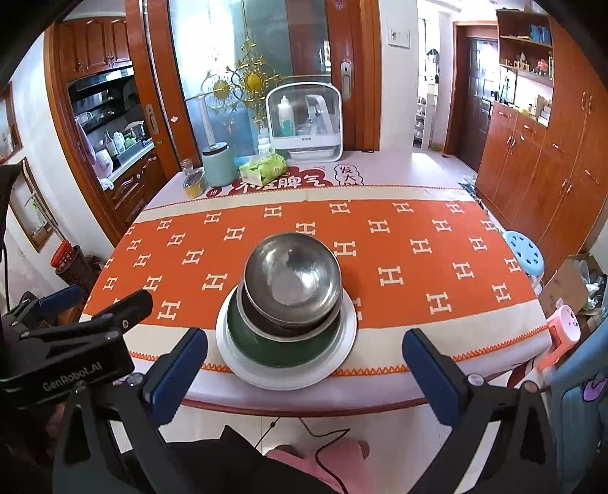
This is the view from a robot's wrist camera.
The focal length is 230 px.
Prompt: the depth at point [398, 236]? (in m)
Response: 0.500 m

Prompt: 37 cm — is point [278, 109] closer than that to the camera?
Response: No

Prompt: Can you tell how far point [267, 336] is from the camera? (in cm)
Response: 29.0 cm

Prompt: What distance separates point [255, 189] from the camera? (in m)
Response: 0.697 m

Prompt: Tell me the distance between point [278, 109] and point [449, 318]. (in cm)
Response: 78.3 cm

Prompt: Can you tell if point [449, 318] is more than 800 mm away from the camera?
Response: No

